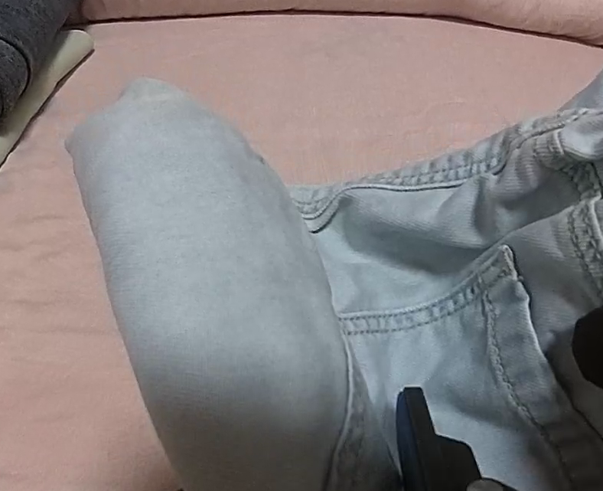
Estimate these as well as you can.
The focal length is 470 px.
which is nearer, the spot at pixel 21,330 or the spot at pixel 453,6
Format: JSON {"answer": "spot at pixel 21,330"}
Need the camera-distance difference: the spot at pixel 21,113 minus the spot at pixel 32,337. Report lengths in millimetres. Format: JSON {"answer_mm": 90}
Looking at this photo, what's the depth of the spot at pixel 180,52? Report lengths in millimetres. Format: JSON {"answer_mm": 314}
Which is nearer in depth, the spot at pixel 32,169 or the spot at pixel 489,217? Format: JSON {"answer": "spot at pixel 489,217"}
Report the point-to-point distance between the spot at pixel 180,52 and the spot at pixel 32,337. Report lengths in millimetres. Format: JSON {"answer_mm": 232}
